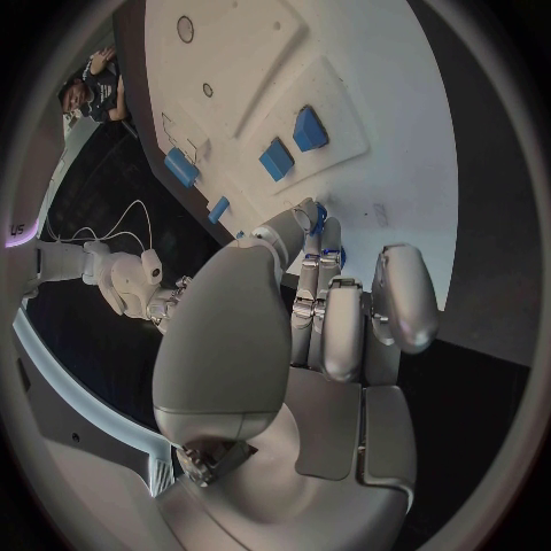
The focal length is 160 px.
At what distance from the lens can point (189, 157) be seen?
174 mm

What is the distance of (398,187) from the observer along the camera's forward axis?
3.06 inches

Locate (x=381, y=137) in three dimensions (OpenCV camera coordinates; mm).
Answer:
(61, -64, 64)

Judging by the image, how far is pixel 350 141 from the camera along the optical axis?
0.245ft

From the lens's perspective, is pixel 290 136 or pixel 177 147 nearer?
pixel 290 136

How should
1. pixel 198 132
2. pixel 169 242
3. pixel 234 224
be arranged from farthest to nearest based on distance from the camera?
1. pixel 169 242
2. pixel 234 224
3. pixel 198 132

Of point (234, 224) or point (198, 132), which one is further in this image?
point (234, 224)

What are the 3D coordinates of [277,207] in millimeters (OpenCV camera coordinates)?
(0, -69, 190)

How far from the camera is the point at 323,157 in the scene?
0.312 ft

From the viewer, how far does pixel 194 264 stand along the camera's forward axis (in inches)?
40.25

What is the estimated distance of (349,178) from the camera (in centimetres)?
10.0

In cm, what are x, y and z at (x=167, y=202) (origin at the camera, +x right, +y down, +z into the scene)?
(-72.8, -38.1, 82.2)

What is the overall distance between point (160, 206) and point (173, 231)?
0.551 ft

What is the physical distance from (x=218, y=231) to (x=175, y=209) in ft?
2.177

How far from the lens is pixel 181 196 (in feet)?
1.486

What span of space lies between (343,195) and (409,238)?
0.206 feet

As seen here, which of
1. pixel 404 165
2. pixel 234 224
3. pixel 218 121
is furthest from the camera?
pixel 234 224

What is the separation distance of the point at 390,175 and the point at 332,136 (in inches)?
1.71

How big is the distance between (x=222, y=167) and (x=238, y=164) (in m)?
0.039

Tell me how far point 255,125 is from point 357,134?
87mm

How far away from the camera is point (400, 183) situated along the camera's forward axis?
75 millimetres

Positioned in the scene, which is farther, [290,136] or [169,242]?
[169,242]

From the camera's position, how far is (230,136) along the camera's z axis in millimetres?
125
